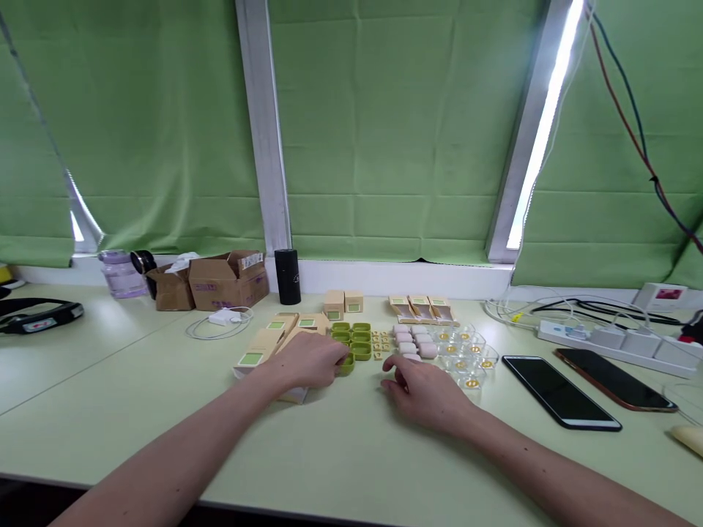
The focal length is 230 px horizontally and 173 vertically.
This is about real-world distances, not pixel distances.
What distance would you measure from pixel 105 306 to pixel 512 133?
1.426 metres

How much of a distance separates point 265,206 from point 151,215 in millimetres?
450

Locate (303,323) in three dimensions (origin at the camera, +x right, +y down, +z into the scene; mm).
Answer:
(-110, 181, 536)

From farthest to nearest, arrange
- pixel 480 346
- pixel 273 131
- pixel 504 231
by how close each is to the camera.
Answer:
pixel 504 231 → pixel 273 131 → pixel 480 346

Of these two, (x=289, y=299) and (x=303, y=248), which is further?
(x=303, y=248)

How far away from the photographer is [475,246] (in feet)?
2.724

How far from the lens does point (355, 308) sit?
2.223 feet

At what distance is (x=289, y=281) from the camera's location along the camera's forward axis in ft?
2.343

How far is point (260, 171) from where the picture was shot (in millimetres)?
748

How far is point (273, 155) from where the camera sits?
0.719 meters

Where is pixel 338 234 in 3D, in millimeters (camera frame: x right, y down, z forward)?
(-48, -142, 857)

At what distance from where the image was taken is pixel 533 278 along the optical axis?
733 mm

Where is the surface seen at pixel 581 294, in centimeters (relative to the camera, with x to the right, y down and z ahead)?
(74.9, 13.4, 76.4)

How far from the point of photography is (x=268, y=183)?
758 mm

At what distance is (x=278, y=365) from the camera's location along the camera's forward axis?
31.7 centimetres

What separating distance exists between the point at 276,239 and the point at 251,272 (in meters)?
0.195

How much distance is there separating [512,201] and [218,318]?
3.151 feet

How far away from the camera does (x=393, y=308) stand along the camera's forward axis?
0.659m

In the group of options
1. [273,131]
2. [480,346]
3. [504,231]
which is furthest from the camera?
[504,231]

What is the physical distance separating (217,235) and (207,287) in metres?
0.335

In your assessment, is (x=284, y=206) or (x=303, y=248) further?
(x=303, y=248)

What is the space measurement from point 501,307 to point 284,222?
78.6cm

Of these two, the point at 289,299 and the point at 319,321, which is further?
the point at 289,299
